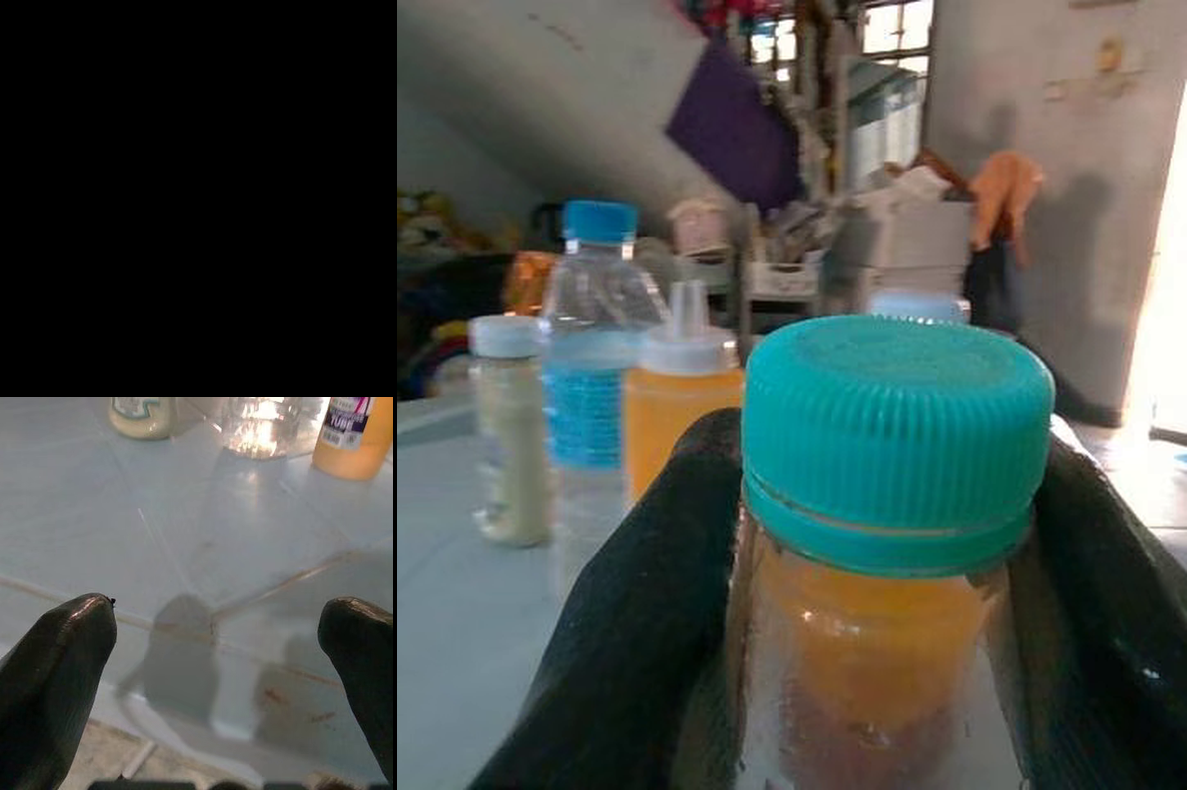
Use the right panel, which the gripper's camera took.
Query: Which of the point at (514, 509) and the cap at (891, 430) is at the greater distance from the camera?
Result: the point at (514, 509)
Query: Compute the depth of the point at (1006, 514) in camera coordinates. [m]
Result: 0.062 m
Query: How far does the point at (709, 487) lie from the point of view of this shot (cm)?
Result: 6.7 cm
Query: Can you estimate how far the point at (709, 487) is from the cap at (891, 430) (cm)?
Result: 2.1 cm
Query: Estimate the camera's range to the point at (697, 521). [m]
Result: 0.063 m
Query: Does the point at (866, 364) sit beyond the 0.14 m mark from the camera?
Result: no
